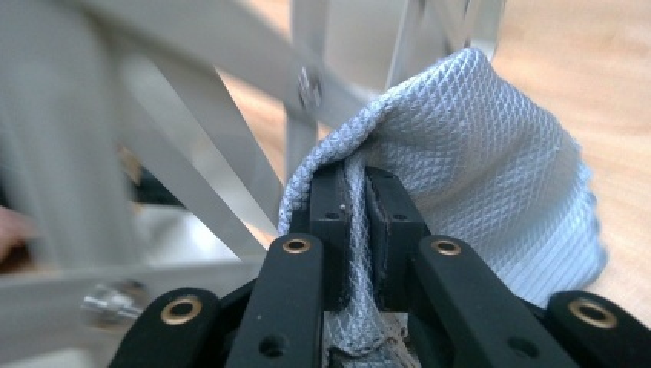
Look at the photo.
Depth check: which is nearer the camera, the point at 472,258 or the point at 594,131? That would be the point at 472,258.
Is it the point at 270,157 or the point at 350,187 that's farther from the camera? The point at 270,157 is more distant.
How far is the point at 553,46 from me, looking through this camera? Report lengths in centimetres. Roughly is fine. Its depth is about 21 cm.
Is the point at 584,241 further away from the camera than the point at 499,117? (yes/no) Yes
